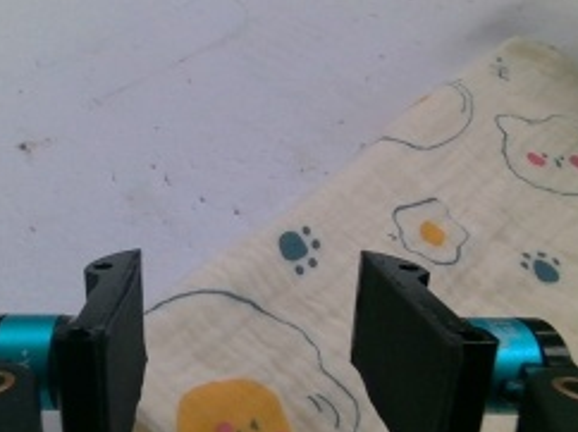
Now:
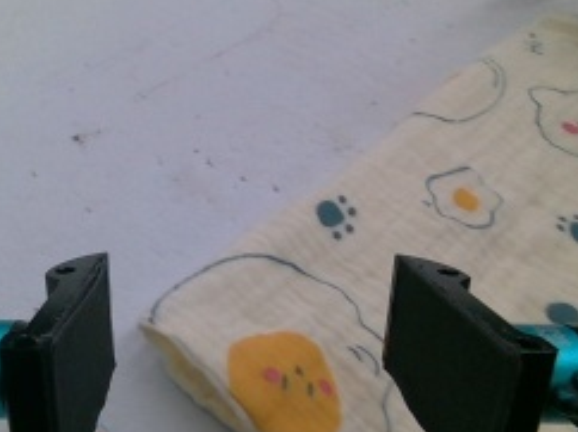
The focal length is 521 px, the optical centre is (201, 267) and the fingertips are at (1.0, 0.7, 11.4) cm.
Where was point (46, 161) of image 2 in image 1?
out of view
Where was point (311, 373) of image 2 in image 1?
[268, 427]
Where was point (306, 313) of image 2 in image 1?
[265, 358]
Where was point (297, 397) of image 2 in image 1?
out of view
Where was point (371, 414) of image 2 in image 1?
out of view
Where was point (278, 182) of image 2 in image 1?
[239, 205]
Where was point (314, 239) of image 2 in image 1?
[275, 274]
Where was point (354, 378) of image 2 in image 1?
[313, 431]
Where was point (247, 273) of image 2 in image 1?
[202, 311]
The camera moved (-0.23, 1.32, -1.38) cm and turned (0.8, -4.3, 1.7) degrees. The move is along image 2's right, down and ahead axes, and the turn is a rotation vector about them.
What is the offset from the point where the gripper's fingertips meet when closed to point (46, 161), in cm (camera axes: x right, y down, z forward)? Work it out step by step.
Match in image 1: out of view, so can't triangulate
Depth by eye ≈ 21.7 cm
Right of the camera = (x - centre x) × depth / focal length = (46 - 201) × 21.7 / 521 = -6.5 cm
Down from the camera = (y - centre y) × depth / focal length = (161 - 267) × 21.7 / 521 = -4.4 cm
From the fingertips = (right, down, depth) - fingertips = (-6.5, -4.4, 21.7) - (1.0, 0.7, 11.4) = (-7.5, -5.1, 10.3) cm
Between the fingers? no
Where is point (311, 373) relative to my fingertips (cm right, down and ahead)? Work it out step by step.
Match in image 1: (268, 427)
Lens distortion: small
With the camera's turn undone = (268, 427) rotated by (-0.8, 4.3, -1.7) degrees = (314, 434)
Parallax in y = 434 - 373 = 61 px
Pixels from centre = 434 - 267 = 167 px
Depth = (focal length × move down - pixels from centre × move ahead) / parallax = (521 × 1.32 - 167 × (-1.38)) / 61 = (687.72 - (-230.46)) / 61 = 918.18 / 61 = 15.1 cm
Right of the camera = (x - centre x) × depth / focal length = (311 - 201) × 15.1 / 521 = 3.2 cm
Down from the camera = (y - centre y) × depth / focal length = (373 - 267) × 15.1 / 521 = 3.1 cm
From the fingertips = (right, down, depth) - fingertips = (3.2, 3.1, 15.1) - (1.0, 0.7, 11.4) = (2.2, 2.4, 3.7) cm
Between the fingers? no
